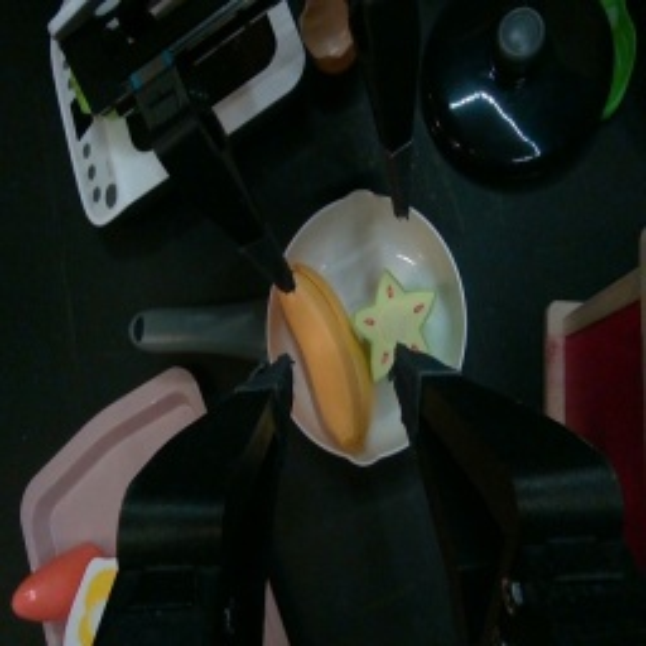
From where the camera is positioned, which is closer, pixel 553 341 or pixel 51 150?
pixel 553 341

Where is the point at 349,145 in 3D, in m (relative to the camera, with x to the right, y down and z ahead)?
(0.018, -0.097, 0.292)

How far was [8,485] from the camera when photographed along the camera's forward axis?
0.300 meters

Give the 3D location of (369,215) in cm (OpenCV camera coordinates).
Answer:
(3.0, -5.3, 26.6)

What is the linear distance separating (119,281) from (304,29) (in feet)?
0.653

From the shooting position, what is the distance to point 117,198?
285mm

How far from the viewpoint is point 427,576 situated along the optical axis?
9.58 inches

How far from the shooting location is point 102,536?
286 mm

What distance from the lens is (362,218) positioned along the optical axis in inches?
10.55

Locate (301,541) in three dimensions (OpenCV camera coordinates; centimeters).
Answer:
(-1.6, 10.9, 26.1)

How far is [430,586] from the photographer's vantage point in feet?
0.794

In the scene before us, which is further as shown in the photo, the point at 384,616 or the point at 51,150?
the point at 51,150

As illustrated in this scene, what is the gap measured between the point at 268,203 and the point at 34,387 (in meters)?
0.215

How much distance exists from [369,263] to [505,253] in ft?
0.296

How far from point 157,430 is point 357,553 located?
0.156 meters

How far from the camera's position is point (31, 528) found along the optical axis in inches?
11.28

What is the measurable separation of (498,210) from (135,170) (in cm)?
25.6

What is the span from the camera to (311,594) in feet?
0.836

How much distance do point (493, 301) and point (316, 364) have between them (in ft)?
0.397

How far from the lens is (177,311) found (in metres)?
0.272
